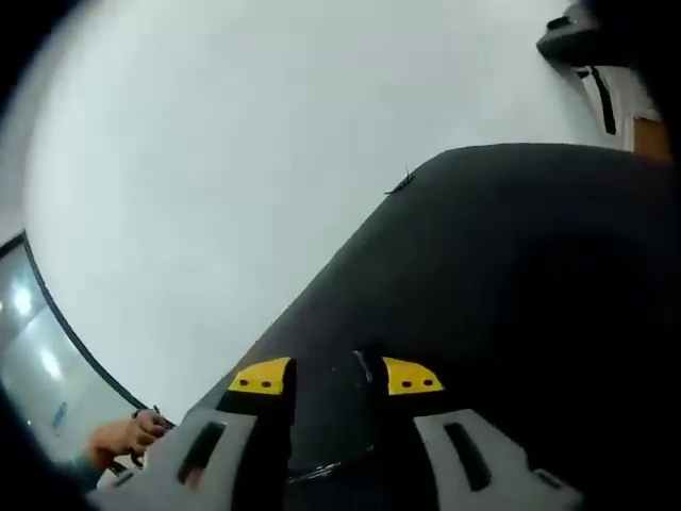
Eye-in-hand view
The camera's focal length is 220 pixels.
the surface at 504,181 distance from lens = 0.123 metres
the surface at 421,257 to the surface at 196,87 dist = 0.430 metres
the surface at 490,185 camera depth = 0.136 metres
the surface at 421,257 depth value = 0.144 metres
camera depth of the surface at 160,319 = 0.401 metres
distance the surface at 281,264 to the surface at 490,185 = 0.321 metres
the surface at 281,264 observed depth = 0.368 metres
